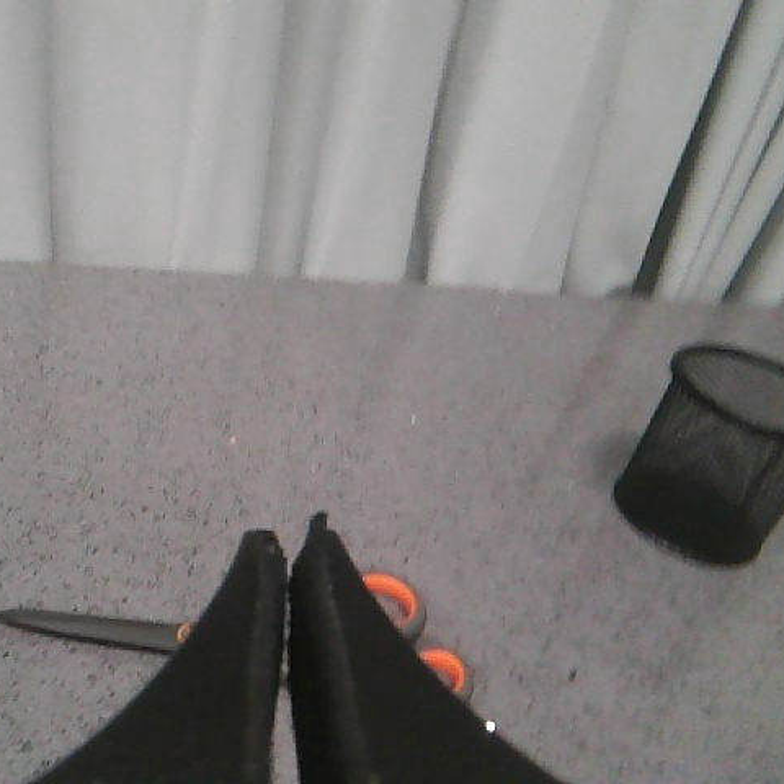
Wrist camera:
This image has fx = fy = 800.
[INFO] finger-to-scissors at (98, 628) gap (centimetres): 25.0
